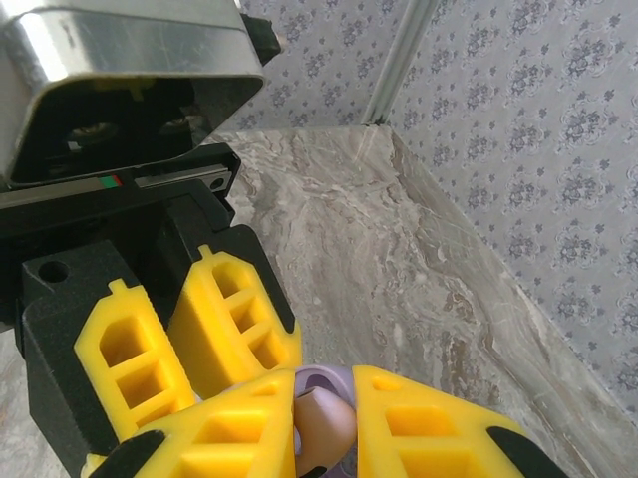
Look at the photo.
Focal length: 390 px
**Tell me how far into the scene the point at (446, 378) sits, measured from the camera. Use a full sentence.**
The point at (446, 378) has a depth from the camera of 0.483 m.

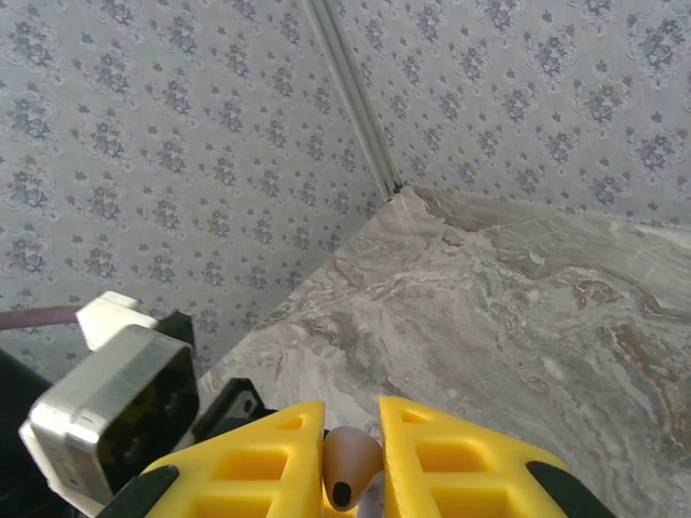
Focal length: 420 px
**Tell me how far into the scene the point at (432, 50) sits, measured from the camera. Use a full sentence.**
The point at (432, 50) has a depth from the camera of 0.641 m.

